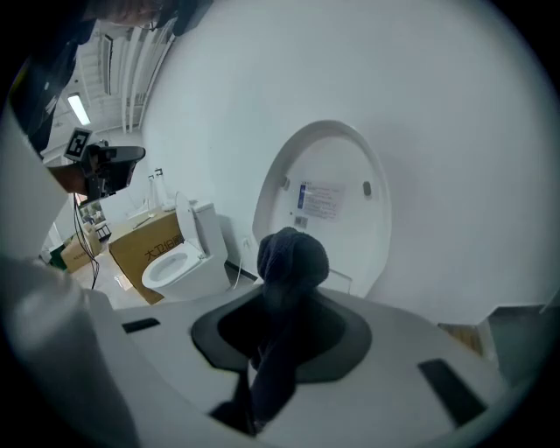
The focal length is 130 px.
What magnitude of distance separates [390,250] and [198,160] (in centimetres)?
117.3

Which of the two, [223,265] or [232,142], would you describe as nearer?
[232,142]

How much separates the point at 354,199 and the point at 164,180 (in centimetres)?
218.6

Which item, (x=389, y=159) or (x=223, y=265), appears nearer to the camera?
(x=389, y=159)

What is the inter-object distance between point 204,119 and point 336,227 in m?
0.959

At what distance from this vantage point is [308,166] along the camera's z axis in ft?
1.238

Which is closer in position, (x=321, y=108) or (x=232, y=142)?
(x=321, y=108)

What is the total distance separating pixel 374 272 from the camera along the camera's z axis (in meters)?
0.329

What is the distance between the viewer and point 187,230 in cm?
79.8

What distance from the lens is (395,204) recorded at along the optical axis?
29.7 centimetres

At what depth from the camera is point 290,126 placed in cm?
40.3

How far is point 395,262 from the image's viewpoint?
0.991ft

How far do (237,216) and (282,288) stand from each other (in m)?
0.767

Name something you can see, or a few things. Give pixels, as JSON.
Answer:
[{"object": "dark blue cloth", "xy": [289, 262]}]

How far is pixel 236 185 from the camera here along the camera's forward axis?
67.4 cm

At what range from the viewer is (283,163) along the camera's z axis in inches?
16.19

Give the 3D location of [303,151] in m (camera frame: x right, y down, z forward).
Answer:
(0.062, -0.213, 0.373)

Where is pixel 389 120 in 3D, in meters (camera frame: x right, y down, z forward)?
(0.278, -0.264, 0.234)
